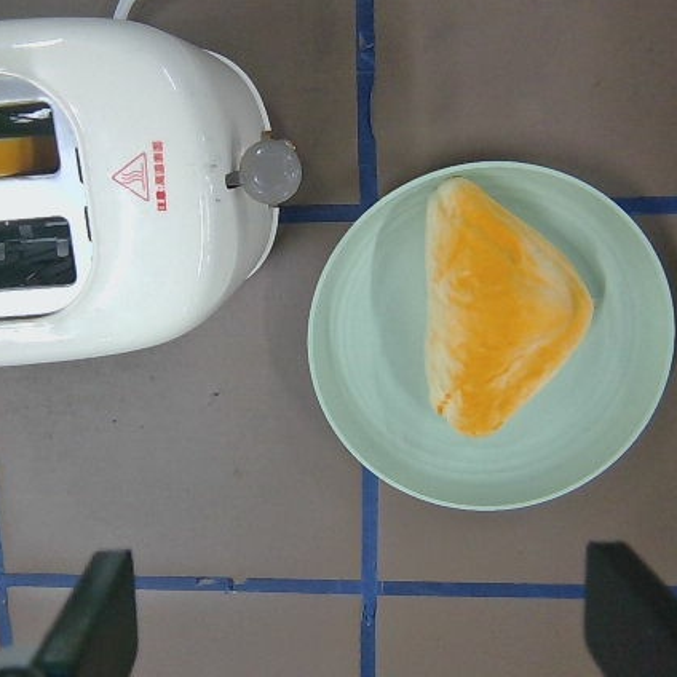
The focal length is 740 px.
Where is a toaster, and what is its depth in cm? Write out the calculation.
Location: (15, 190)
Opposite edges: (31, 19), (47, 361)
Apparent size = sqrt((47 - 31)**2 + (361 - 19)**2) = 342 px
True size ~ 12.6 cm
Distance from the camera = focal length * true size / apparent size = 740 * 12.6 / 342 = 27.3 cm
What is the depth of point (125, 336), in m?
0.283
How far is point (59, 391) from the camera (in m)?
0.461
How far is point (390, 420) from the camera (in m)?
0.441
